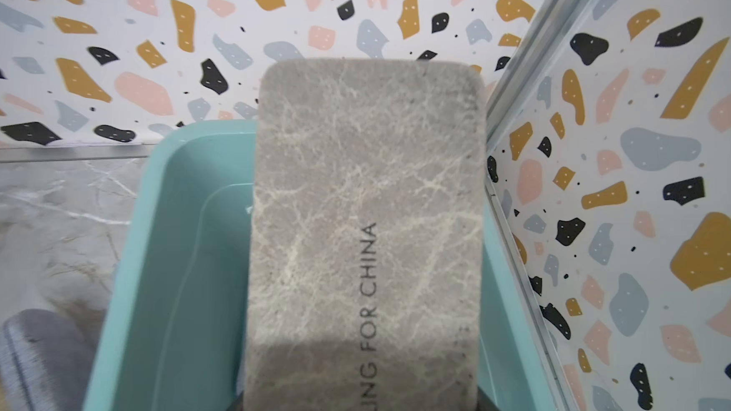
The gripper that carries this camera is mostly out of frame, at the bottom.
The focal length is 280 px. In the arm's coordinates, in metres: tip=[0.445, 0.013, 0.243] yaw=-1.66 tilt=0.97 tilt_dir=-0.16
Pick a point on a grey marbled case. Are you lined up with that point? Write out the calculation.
Grey marbled case: pixel (365, 207)
Spot straight below the gripper: (362, 399)
Offset right in the image ≈ -0.004 m
Offset up in the image ≈ 0.040 m
Image right, in the arm's axes = (cos(yaw), sin(yaw)) = (cos(-1.66), sin(-1.66)) = (-0.089, -0.996)
Image up, in the arm's axes = (-sin(yaw), cos(yaw)) = (0.996, -0.089)
Move = offset right × image right + offset up × image up = -0.004 × (-0.089, -0.996) + 0.040 × (0.996, -0.089) = (0.040, 0.000) m
New position = tip + move = (0.445, 0.013) + (0.040, 0.000) = (0.485, 0.013) m
Length of the move = √(0.040² + 0.000²) = 0.040 m
Lined up (within 0.02 m)? 0.040 ≥ 0.02, so no
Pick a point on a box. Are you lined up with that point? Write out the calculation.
Box: pixel (140, 294)
Spot straight below the gripper: (362, 399)
Offset right in the image ≈ -0.115 m
Offset up in the image ≈ 0.046 m
Image right, in the arm's axes = (cos(yaw), sin(yaw)) = (cos(-1.66), sin(-1.66)) = (-0.089, -0.996)
Image up, in the arm's axes = (-sin(yaw), cos(yaw)) = (0.996, -0.089)
Move = offset right × image right + offset up × image up = -0.115 × (-0.089, -0.996) + 0.046 × (0.996, -0.089) = (0.056, 0.110) m
New position = tip + move = (0.445, 0.013) + (0.056, 0.110) = (0.501, 0.123) m
Length of the move = √(0.056² + 0.110²) = 0.123 m
Lined up (within 0.02 m)? 0.123 ≥ 0.02, so no
